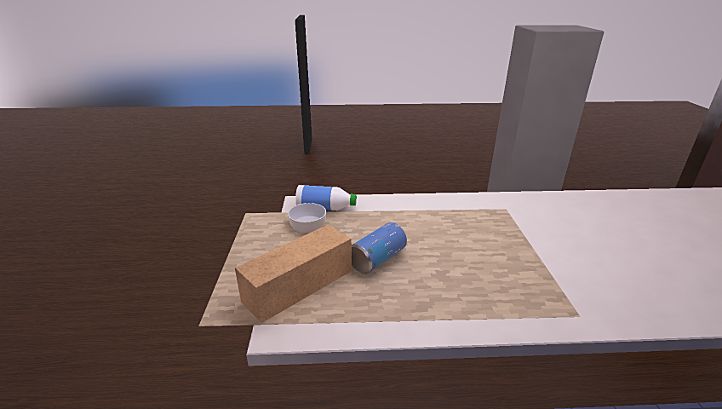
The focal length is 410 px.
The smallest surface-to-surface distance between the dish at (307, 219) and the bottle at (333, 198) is 0.8 cm.
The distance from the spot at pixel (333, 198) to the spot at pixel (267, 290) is 37.3 cm.
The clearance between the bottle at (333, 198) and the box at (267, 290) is 17.3 cm.
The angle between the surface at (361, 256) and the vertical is 1°.
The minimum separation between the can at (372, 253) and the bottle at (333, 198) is 14.7 cm.
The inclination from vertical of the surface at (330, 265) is 0°.
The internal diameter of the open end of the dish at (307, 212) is 8.8 cm.
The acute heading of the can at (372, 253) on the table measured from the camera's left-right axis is 47°.
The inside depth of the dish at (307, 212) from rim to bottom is 3.3 cm.
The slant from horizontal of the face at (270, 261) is 0°.
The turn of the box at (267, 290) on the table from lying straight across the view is 43°.
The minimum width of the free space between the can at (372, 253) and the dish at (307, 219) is 13.9 cm.
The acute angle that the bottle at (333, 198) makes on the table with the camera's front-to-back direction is 83°.
